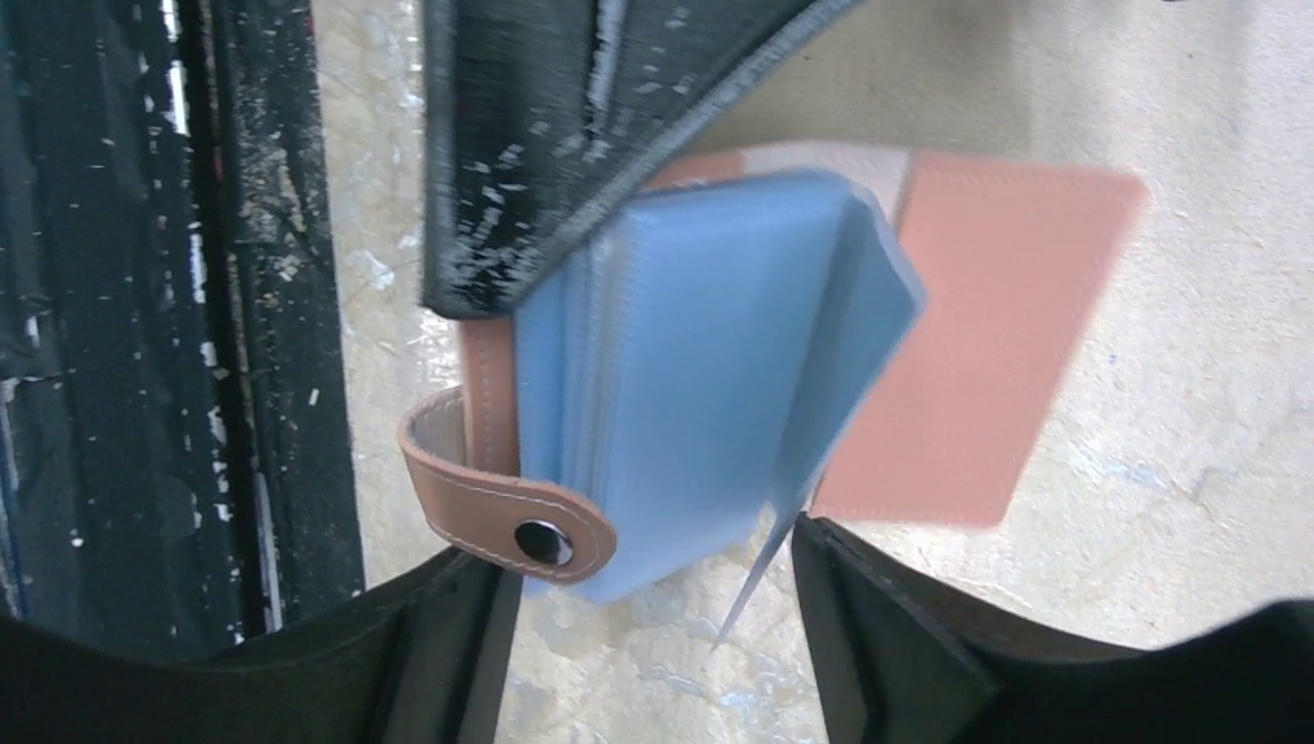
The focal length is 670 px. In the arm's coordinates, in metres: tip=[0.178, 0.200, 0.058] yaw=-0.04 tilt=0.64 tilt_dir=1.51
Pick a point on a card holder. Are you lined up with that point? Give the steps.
Card holder: pixel (708, 332)
Going straight down, the gripper lands at: (655, 484)
Error right in the picture: about 0.008 m
Error up in the picture: about 0.047 m
Picture right, in the arm's axes = (cos(yaw), sin(yaw)) = (cos(-0.04), sin(-0.04)) = (0.999, -0.040)
Picture up, in the arm's axes = (-sin(yaw), cos(yaw)) = (0.040, 0.999)
Move = error right * picture right + error up * picture up = 0.008 * (0.999, -0.040) + 0.047 * (0.040, 0.999) = (0.010, 0.047) m
Goal = tip + move = (0.178, 0.200) + (0.010, 0.047) = (0.188, 0.247) m
Length of the move = sqrt(0.010^2 + 0.047^2) = 0.048 m
Lined up (within 0.02 m)? 0.048 >= 0.02, so no
